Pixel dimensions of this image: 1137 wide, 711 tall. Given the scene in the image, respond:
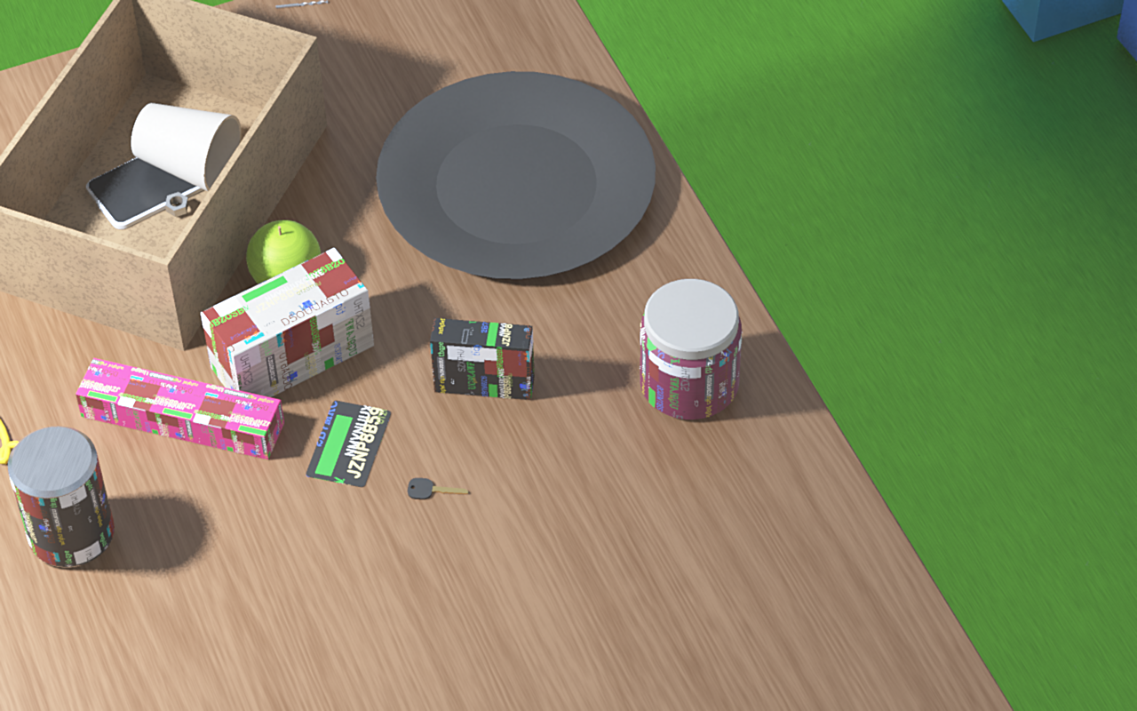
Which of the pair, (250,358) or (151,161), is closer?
(250,358)

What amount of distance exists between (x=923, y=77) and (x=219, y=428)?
1.534 meters

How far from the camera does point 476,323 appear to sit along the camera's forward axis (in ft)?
8.070

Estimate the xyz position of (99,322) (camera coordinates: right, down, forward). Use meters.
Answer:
(-0.427, -0.030, 2.560)

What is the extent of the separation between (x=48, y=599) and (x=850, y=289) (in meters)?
1.386

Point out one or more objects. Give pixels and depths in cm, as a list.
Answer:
- key (427, 489): 243.7 cm
- plate (515, 174): 266.3 cm

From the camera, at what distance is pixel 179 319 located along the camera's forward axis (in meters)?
2.509

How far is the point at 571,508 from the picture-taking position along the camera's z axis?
95.49 inches

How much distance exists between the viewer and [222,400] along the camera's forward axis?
246.1 centimetres

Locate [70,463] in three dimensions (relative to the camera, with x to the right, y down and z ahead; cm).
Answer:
(-41.2, 8.9, 232.7)

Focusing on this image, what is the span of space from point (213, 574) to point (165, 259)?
0.922 feet

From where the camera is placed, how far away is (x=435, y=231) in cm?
261.0

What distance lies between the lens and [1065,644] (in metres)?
3.150

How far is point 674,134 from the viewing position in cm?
364.4

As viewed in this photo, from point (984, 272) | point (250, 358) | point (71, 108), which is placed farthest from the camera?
point (984, 272)

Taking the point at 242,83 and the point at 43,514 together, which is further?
the point at 242,83

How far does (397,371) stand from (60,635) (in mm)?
389

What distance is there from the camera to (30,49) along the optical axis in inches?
147.93
